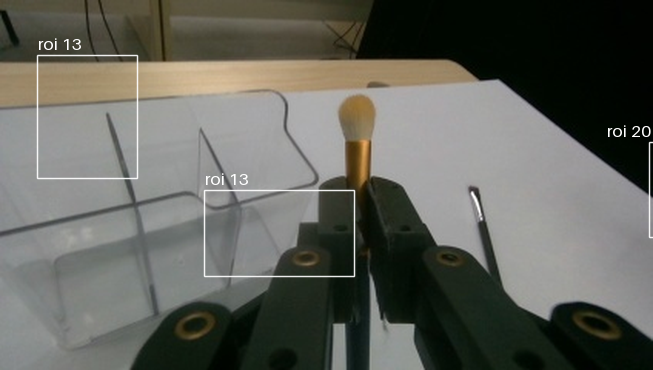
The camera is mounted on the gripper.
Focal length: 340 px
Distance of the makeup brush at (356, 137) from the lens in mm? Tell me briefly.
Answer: It's about 93 mm away.
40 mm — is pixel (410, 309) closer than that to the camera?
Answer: no
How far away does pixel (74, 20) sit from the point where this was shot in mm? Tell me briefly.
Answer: Roughly 1411 mm.
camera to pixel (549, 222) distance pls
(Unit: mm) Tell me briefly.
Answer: About 350 mm.
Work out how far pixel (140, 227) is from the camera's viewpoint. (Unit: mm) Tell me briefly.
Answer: Close to 127 mm.
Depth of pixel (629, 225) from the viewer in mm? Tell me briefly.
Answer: 387 mm from the camera.
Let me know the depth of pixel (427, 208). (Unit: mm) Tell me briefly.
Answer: 311 mm.
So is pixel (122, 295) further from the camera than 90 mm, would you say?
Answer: yes
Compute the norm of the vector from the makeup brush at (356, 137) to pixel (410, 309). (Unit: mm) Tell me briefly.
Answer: roughly 46 mm
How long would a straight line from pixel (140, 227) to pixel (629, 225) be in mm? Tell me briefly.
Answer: That's roughly 498 mm.
